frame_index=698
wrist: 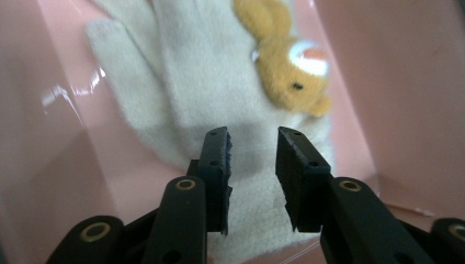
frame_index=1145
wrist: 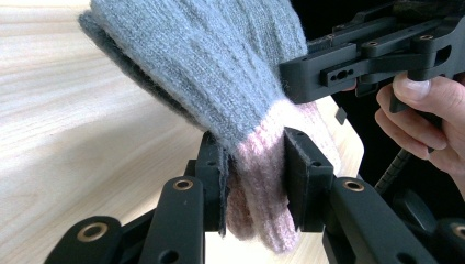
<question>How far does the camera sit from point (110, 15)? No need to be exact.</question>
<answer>roughly 7 cm</answer>
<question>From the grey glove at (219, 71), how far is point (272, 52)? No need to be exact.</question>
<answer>roughly 4 cm</answer>
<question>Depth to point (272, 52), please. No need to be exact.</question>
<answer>roughly 12 cm</answer>
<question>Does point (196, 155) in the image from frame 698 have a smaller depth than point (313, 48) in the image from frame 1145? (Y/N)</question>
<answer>Y</answer>
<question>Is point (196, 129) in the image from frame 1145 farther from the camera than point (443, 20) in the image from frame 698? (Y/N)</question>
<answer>Y</answer>
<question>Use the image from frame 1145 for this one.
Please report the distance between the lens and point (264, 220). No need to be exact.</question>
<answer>roughly 9 cm</answer>
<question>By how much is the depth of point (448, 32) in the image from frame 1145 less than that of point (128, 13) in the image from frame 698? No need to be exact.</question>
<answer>2 cm</answer>
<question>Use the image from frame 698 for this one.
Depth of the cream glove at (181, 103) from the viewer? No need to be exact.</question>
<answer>roughly 11 cm</answer>
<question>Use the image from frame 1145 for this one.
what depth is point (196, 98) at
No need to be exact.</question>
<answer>roughly 8 cm</answer>
